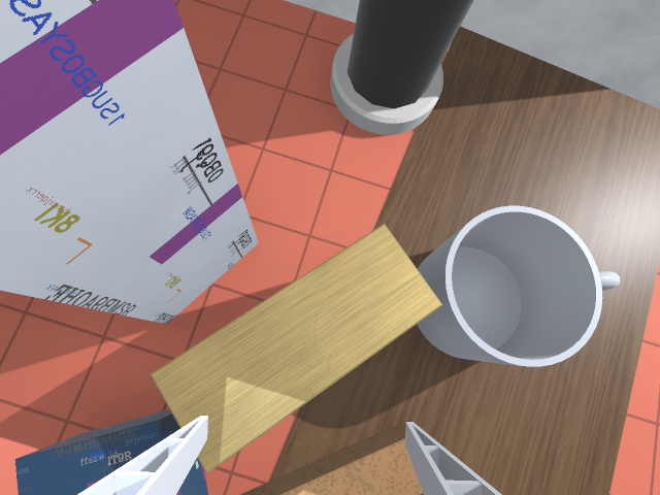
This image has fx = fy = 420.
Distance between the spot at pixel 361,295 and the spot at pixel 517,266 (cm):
15.5
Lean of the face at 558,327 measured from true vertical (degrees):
1
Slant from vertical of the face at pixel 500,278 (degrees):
90
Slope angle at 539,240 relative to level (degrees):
89
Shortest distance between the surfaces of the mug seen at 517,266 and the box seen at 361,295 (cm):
1.0
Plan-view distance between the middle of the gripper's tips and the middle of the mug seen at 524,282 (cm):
13.7
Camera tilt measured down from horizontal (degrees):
75
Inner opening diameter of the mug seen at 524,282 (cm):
8.3
